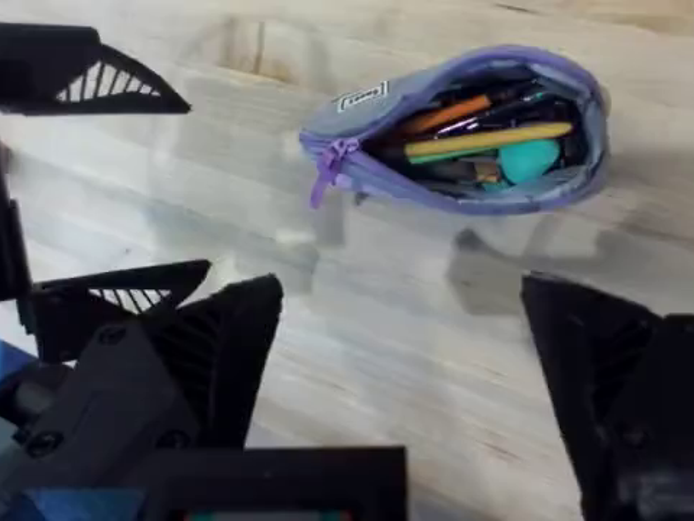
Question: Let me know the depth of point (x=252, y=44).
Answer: Roughly 47.5 cm from the viewpoint.

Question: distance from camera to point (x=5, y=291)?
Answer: It's roughly 28.2 cm from the lens.

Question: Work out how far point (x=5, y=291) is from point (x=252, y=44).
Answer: My estimate is 29.5 cm.

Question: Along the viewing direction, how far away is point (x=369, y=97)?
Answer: Somewhere near 37.4 cm.

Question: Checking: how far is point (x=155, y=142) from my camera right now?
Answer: It's roughly 53.2 cm from the lens.

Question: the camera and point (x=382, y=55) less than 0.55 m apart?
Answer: yes

